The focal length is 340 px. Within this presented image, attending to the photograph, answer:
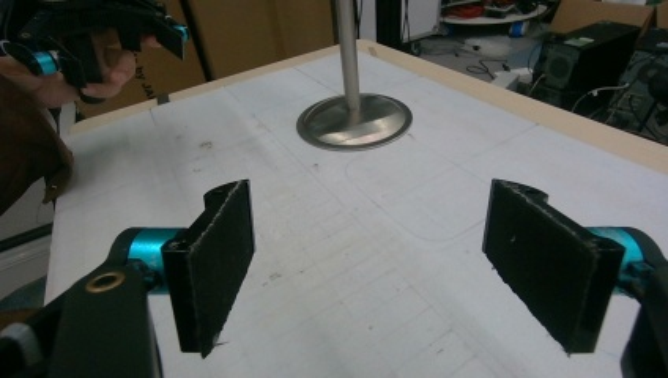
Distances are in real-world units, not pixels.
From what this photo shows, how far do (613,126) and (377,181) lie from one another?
1618 millimetres

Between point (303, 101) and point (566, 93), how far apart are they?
140.0 cm

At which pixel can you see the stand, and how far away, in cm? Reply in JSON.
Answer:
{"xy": [355, 120], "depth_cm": 42.9}

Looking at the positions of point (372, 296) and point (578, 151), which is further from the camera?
point (578, 151)

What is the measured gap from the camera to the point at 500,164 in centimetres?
34.3

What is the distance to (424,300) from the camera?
9.30 inches

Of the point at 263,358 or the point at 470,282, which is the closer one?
the point at 263,358

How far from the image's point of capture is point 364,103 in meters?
0.462

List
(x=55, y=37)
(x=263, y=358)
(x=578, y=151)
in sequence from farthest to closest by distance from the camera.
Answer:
(x=578, y=151) → (x=55, y=37) → (x=263, y=358)

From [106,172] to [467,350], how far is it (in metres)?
0.425

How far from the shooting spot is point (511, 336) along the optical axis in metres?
0.211

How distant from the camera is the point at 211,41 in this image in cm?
169.5

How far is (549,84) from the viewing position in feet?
4.842

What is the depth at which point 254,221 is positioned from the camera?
0.315 m

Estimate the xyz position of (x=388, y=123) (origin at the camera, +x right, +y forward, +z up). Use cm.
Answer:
(6.7, 42.0, 7.9)

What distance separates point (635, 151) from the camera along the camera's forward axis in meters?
0.337

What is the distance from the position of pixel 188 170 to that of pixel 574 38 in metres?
1.647

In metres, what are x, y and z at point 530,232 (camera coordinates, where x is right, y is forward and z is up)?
(0.047, 0.082, -0.011)
